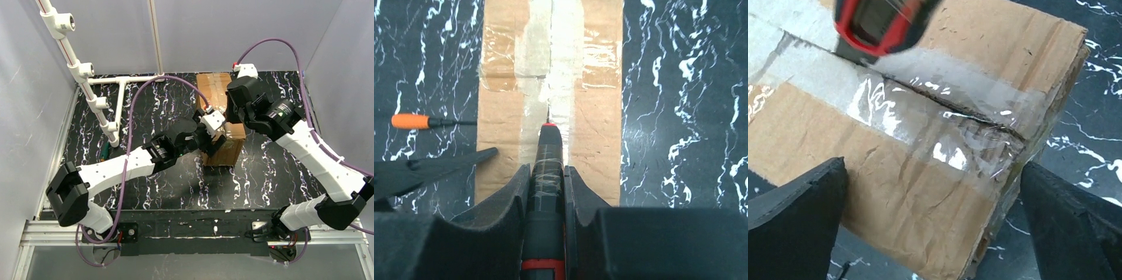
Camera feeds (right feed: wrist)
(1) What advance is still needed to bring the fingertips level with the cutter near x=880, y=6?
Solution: Approx. 0.8 inches.
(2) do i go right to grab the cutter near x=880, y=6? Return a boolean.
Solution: false
